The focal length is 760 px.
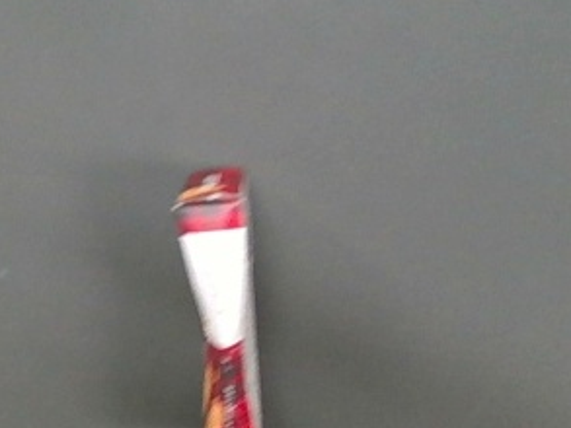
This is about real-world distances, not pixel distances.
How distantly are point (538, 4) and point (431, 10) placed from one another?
6.9 cm

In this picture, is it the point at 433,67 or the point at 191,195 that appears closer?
the point at 191,195

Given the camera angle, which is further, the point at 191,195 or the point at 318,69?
the point at 318,69

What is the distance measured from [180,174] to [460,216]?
8.12 inches

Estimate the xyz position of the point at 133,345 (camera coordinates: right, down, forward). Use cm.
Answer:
(-12.2, 10.5, 59.0)

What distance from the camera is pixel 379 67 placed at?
0.54 meters

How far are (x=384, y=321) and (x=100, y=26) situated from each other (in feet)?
0.99

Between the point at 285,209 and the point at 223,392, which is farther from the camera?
the point at 285,209

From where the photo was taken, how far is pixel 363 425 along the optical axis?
1.978ft

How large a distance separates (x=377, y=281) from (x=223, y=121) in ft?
0.54

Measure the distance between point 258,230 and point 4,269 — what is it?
0.20 meters

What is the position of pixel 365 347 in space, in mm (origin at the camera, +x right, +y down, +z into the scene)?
(61, 104, 589)

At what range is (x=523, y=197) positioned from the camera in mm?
563

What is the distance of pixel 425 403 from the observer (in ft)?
1.96

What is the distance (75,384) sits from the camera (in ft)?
1.96

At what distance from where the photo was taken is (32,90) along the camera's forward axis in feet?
1.80

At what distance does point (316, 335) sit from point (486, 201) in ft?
0.52

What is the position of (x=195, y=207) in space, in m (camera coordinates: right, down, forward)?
(-0.055, -0.004, 0.459)

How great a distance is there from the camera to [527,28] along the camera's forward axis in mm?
539

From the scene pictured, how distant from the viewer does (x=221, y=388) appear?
485 millimetres

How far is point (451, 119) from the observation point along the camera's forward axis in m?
0.55
